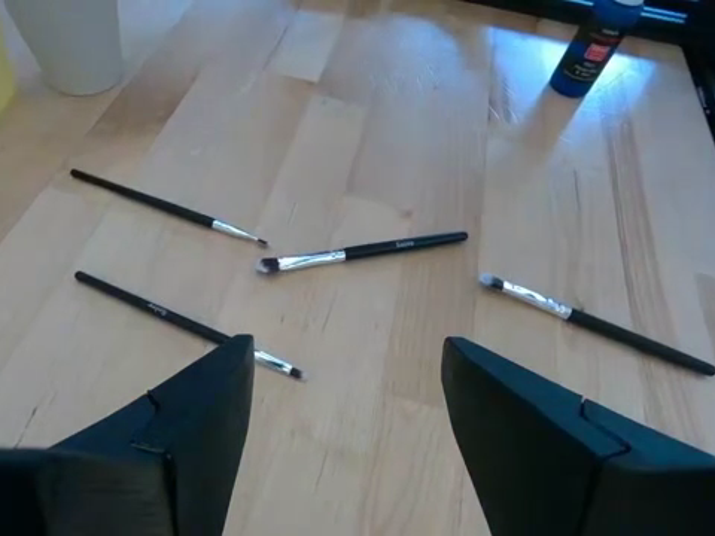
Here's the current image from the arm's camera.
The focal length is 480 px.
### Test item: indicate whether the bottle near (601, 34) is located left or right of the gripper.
Right.

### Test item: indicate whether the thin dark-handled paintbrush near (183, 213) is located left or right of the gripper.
Left.

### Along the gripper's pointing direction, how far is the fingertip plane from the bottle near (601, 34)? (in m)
0.314 metres.

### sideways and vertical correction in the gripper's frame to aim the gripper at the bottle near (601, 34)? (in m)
Right by 0.219 metres, up by 0.102 metres.

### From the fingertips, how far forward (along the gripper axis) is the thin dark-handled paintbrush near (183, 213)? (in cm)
20.2 centimetres.

